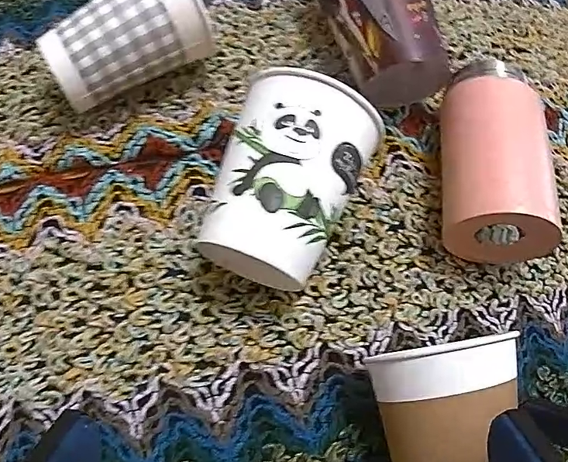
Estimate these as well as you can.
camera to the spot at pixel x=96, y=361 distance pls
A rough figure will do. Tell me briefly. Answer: 21 cm or so.
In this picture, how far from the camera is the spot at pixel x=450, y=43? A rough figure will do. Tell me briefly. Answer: Its depth is about 32 cm.
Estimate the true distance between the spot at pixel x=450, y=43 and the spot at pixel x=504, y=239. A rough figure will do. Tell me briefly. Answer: About 18 cm.
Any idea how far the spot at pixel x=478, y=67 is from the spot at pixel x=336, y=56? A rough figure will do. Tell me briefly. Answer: It comes to 10 cm.
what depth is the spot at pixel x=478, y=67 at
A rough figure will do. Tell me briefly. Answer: Close to 25 cm.
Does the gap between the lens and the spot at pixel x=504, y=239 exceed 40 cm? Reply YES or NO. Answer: NO
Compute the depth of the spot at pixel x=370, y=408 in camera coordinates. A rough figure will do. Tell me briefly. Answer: Looks like 22 cm.
